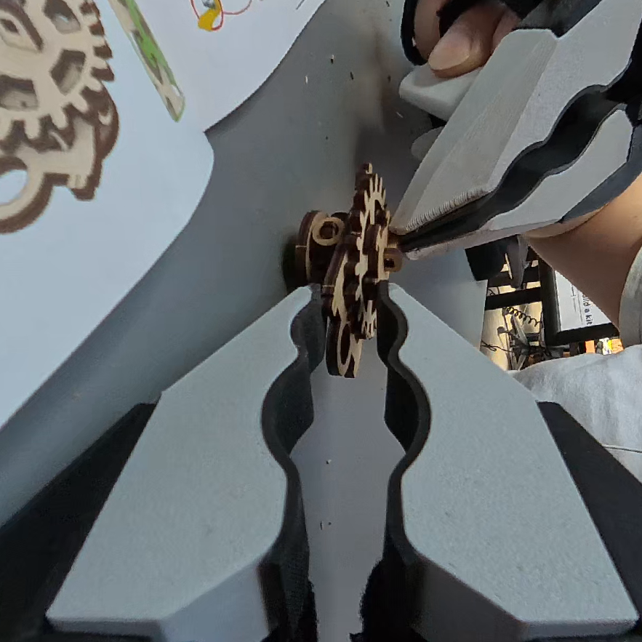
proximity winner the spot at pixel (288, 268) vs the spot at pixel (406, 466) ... The spot at pixel (406, 466)
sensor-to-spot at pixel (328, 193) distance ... 19.1 cm
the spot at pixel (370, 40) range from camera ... 24.3 cm
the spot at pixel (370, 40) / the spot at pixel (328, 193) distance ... 9.2 cm
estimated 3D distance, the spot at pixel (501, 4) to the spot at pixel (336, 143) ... 6.6 cm
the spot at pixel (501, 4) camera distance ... 18.0 cm
